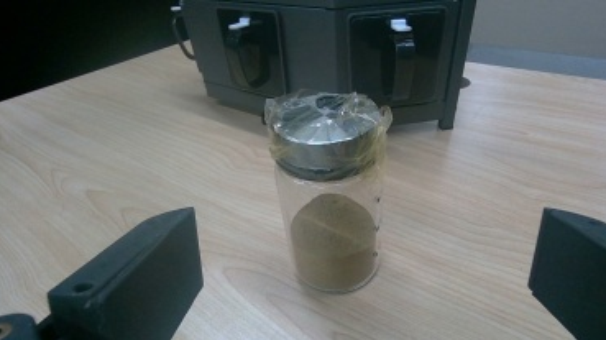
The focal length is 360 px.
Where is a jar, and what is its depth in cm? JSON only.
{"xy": [327, 127], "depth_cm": 18.1}
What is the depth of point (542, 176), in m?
0.323
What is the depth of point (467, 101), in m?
0.463
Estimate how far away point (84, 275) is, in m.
0.063
